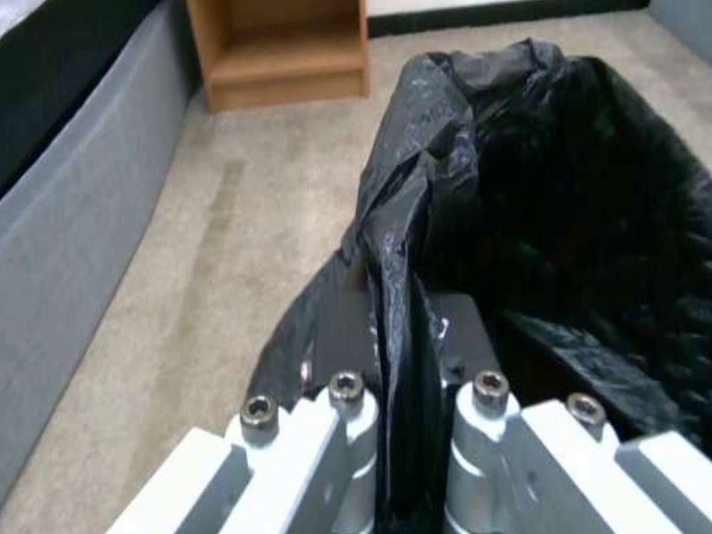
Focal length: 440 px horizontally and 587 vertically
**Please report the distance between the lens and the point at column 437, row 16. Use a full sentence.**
Measured from the camera, the point at column 437, row 16 is 132.5 centimeters away.

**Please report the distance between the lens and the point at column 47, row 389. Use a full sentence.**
Measured from the camera, the point at column 47, row 389 is 55.8 centimeters away.

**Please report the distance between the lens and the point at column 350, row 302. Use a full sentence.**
Measured from the camera, the point at column 350, row 302 is 10.9 centimeters away.

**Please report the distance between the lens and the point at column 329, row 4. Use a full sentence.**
Measured from the camera, the point at column 329, row 4 is 125.4 centimeters away.

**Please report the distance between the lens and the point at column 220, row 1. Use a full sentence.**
Measured from the camera, the point at column 220, row 1 is 115.5 centimeters away.

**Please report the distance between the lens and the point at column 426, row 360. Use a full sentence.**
Measured from the camera, the point at column 426, row 360 is 10.1 centimeters away.

